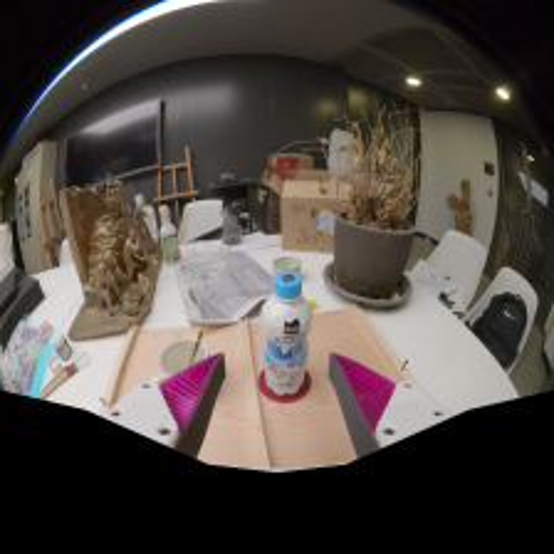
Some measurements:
Operator: Can you estimate how wide the bottle at 288,317 actually is? Answer in a sentence.
Robot: Side to side, the width of the bottle at 288,317 is about 5.0 cm.
Operator: How far are the potted dry plant at 374,238 and the bottle at 288,317 from each other? Answer in a sentence.
Robot: Going straight from the potted dry plant at 374,238 to the bottle at 288,317 covers 33.1 cm.
Operator: the depth at the dark red round coaster? Answer in a sentence.
Robot: Measured from the camera, the dark red round coaster is 33.5 cm away.
